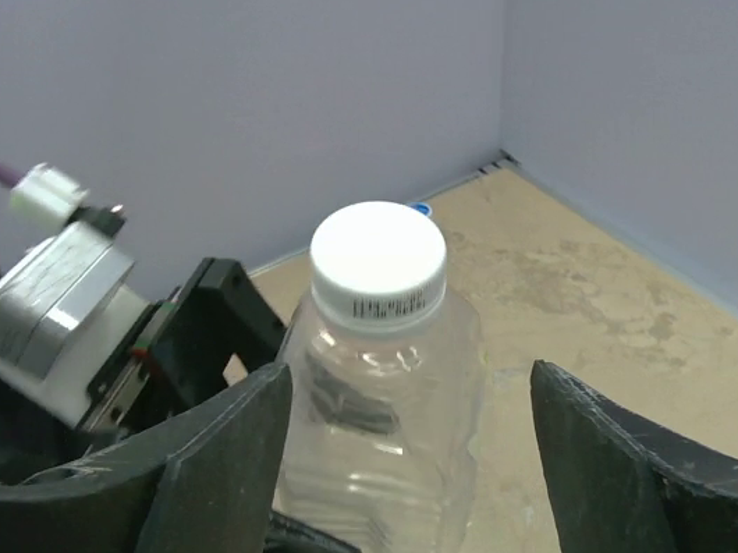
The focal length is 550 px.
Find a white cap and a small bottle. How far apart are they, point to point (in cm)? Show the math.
White cap: at (376, 251), depth ≈ 15.4 cm
Small bottle: at (382, 351), depth ≈ 16.0 cm
Difference across the image ≈ 2.9 cm
Depth difference = 16.0 - 15.4 = 0.6 cm
Distance = √(difference across the image² + depth difference²) = √(2.9² + 0.6²) = 3.0 cm
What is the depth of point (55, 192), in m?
0.191
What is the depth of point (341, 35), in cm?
71.4
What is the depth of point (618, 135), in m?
0.735
